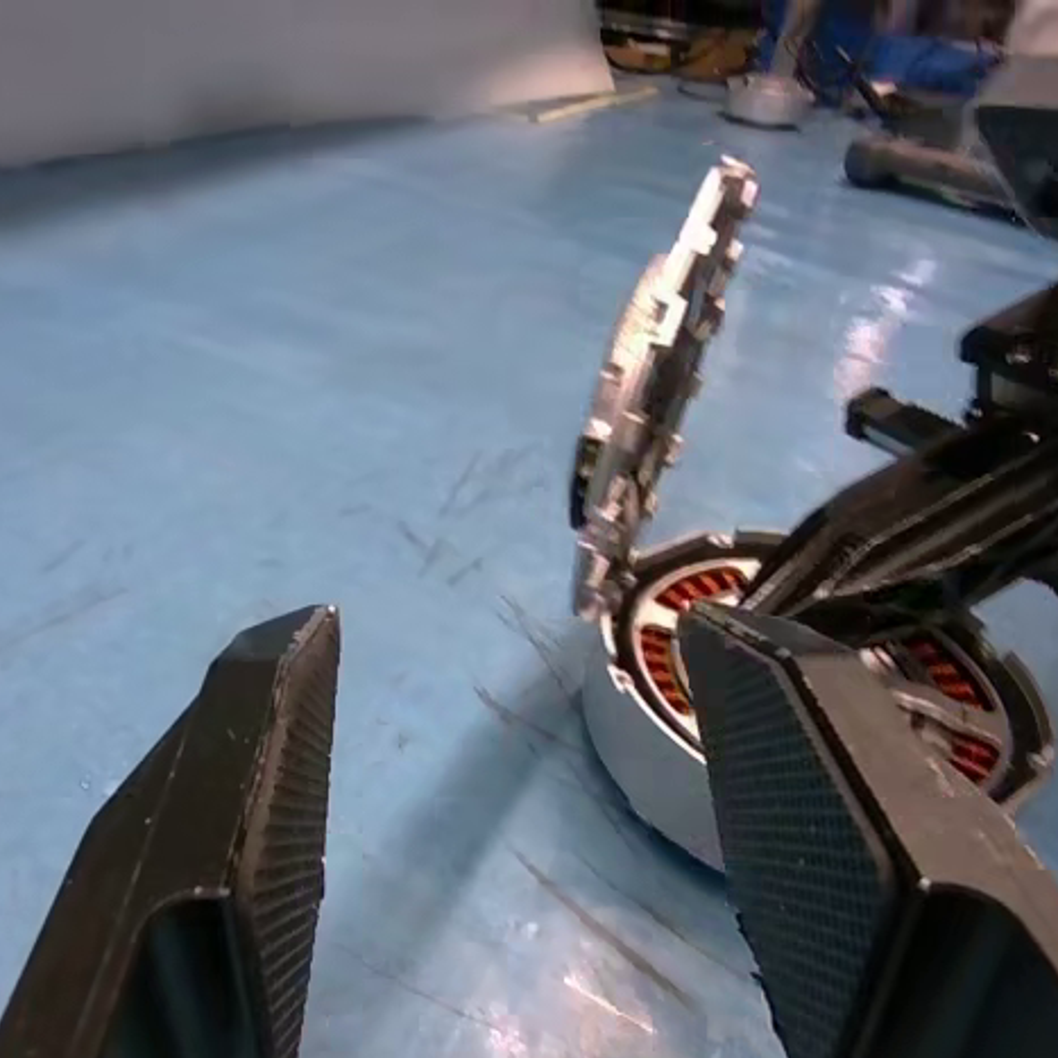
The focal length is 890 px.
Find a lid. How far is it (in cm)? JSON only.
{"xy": [649, 374], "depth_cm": 13.9}
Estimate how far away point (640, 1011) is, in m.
0.16
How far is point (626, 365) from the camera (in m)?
0.14
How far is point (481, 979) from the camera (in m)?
0.16
